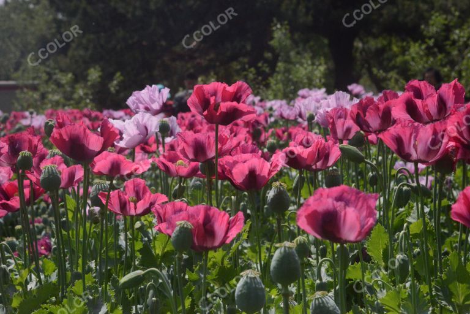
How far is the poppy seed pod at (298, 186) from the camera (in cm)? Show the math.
Edge pixels: (301, 175), (295, 196)
Actual size ≈ 3.5 cm
Apparent size = √((301 − 295)² + (196 − 175)²) = 22 px
Focal length ≈ 2100 px
Distance = focal length × actual size ÷ apparent size = 2100 × 3.5 ÷ 22 = 334.1 cm
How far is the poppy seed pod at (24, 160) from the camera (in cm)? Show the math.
Edge pixels: (24, 150), (24, 171)
Actual size ≈ 3.0 cm
Apparent size = 171 − 150 = 21 px
Distance = focal length × actual size ÷ apparent size = 2100 × 3.0 ÷ 21 = 300.0 cm
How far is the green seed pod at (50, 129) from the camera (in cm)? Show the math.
Edge pixels: (53, 119), (45, 135)
Actual size ≈ 2.9 cm
Apparent size = √((53 − 45)² + (135 − 119)²) = 18 px
Distance = focal length × actual size ÷ apparent size = 2100 × 2.9 ÷ 18 = 338.3 cm
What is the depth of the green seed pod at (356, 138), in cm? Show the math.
Edge pixels: (348, 141), (365, 141)
Actual size ≈ 2.8 cm
Apparent size = 365 − 348 = 17 px
Distance = focal length × actual size ÷ apparent size = 2100 × 2.8 ÷ 17 = 345.9 cm
